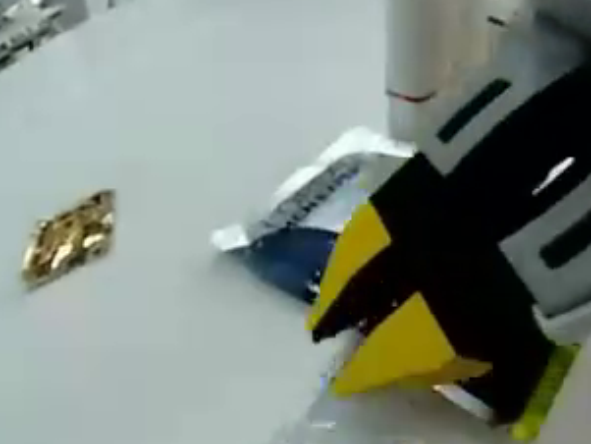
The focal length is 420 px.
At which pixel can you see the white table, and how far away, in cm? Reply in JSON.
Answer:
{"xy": [69, 441], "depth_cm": 13.3}

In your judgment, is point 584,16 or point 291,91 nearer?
point 584,16

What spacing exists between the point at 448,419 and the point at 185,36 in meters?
0.51

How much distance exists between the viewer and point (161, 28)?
54.7 cm

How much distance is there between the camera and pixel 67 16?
7.089 feet

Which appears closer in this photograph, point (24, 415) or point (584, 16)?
point (584, 16)

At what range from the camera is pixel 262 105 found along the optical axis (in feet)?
0.96

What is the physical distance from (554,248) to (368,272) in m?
0.06

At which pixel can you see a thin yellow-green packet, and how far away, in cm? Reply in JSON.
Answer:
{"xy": [542, 393], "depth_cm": 11.7}

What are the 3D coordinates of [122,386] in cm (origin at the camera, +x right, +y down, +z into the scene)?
(-7.2, 6.2, 14.8)

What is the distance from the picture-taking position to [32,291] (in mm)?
197

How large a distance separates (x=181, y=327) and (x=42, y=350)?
78 millimetres

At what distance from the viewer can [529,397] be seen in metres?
0.12

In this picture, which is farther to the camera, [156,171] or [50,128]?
[50,128]

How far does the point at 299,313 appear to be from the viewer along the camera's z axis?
0.16 meters

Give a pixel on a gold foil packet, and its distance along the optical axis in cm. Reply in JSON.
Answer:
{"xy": [69, 234], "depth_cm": 22.3}

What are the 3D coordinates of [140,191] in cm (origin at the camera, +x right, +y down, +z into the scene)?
(-9.4, -2.1, 24.0)

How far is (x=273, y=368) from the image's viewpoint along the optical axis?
0.14 m

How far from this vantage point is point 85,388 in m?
0.15
